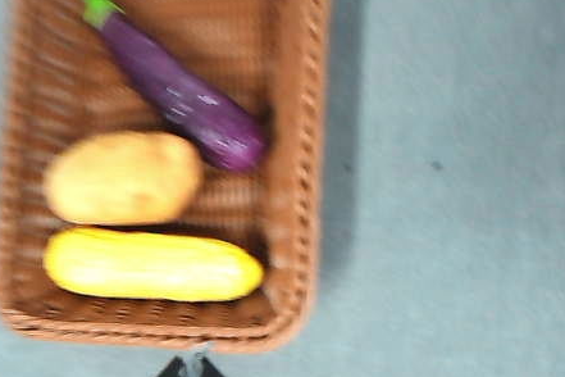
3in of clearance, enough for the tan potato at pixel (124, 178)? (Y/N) Y
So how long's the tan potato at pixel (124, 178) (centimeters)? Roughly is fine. 9cm
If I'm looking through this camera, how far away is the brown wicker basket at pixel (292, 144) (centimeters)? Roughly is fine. 32cm
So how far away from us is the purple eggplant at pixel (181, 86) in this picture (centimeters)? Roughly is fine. 34cm
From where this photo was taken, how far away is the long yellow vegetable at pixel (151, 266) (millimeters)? 338mm
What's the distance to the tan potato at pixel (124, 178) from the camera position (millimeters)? 326mm
